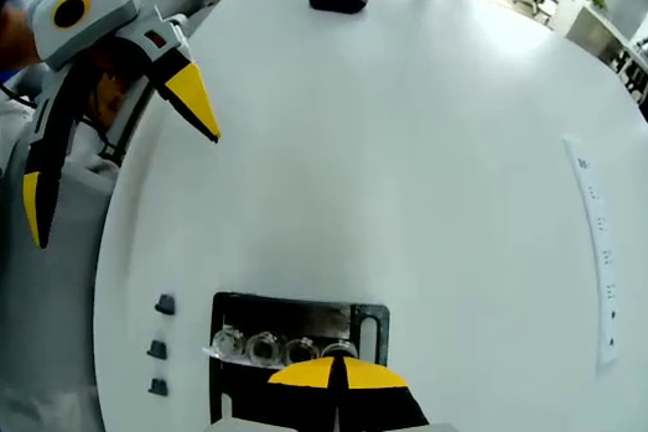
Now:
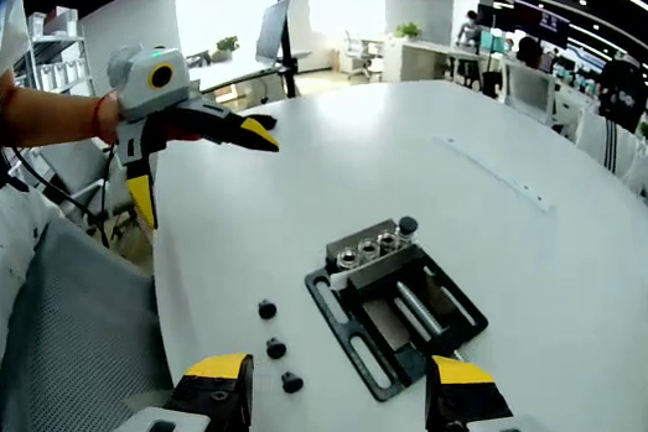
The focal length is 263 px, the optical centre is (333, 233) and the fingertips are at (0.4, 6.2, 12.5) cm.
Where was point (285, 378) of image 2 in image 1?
[157, 382]
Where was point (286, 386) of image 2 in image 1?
[155, 388]
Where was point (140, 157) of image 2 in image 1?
[42, 136]
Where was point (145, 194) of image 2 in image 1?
[33, 200]
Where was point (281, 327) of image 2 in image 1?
[174, 332]
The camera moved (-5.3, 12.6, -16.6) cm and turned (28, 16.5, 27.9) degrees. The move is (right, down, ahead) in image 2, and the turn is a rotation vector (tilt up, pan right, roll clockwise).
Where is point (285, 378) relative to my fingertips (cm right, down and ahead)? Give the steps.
Match in image 1: (157, 382)
Lens distortion: too large to triangulate
Depth by eye ≈ 19.6 cm
Right of the camera ≈ -4.1 cm
Down from the camera ≈ 12.3 cm
From the fingertips = (right, down, depth) − fingertips = (-4.1, 12.3, 19.6) − (0.4, 6.2, 12.5) = (-4.5, 6.1, 7.1) cm
If I closed now, would that point be between the fingertips? no
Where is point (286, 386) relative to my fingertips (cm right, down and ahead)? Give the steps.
Match in image 1: (155, 388)
Lens distortion: too large to triangulate
Depth by eye ≈ 19.3 cm
Right of the camera ≈ -3.9 cm
Down from the camera ≈ 12.9 cm
From the fingertips = (right, down, depth) − fingertips = (-3.9, 12.9, 19.3) − (0.4, 6.2, 12.5) = (-4.3, 6.7, 6.8) cm
If I closed now, would that point be between the fingertips? no
